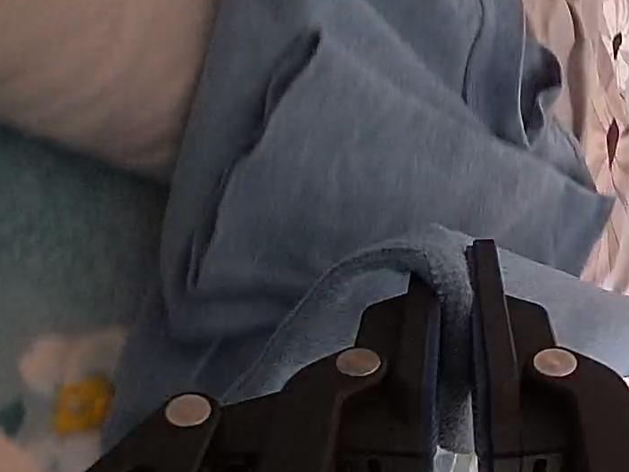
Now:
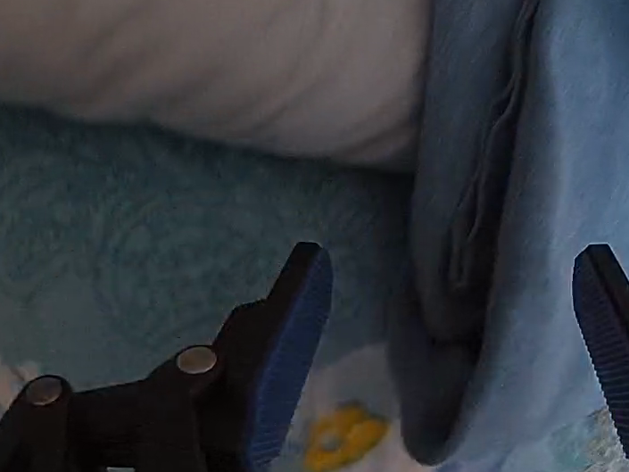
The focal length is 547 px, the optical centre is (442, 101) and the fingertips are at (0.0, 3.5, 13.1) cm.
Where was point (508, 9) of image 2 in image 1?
[267, 65]
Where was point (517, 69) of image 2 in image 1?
[267, 118]
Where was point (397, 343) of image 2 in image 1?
[142, 328]
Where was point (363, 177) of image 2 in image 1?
[132, 180]
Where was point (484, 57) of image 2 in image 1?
[238, 103]
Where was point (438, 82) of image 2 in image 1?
[197, 115]
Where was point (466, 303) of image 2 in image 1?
[199, 306]
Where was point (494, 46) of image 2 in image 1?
[248, 95]
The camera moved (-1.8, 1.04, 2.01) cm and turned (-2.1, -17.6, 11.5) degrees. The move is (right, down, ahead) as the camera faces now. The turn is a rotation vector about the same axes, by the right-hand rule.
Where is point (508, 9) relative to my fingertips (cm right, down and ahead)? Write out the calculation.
Match in image 1: (267, 65)
Lens distortion: too large to triangulate
Estimated depth ≈ 13.5 cm
Right of the camera = (x − centre x) × depth ÷ focal length = (508 − 442) × 13.5 ÷ 547 = 1.6 cm
Down from the camera = (y − centre y) × depth ÷ focal length = (9 − 101) × 13.5 ÷ 547 = -2.3 cm
Offset = (right, down, depth) − fingertips = (1.6, -2.3, 13.5) − (0.0, 3.5, 13.1) = (1.6, -5.8, 0.4) cm
If I closed now, would that point be between the fingertips? no
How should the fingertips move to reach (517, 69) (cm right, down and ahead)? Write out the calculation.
Match in image 1: (267, 118)
Lens distortion: too large to triangulate
Estimated depth ≈ 13.3 cm
Right of the camera = (x − centre x) × depth ÷ focal length = (517 − 442) × 13.3 ÷ 547 = 1.8 cm
Down from the camera = (y − centre y) × depth ÷ focal length = (69 − 101) × 13.3 ÷ 547 = -0.8 cm
Offset = (right, down, depth) − fingertips = (1.8, -0.8, 13.3) − (0.0, 3.5, 13.1) = (1.8, -4.3, 0.2) cm
If I closed now, would that point be between the fingertips? no
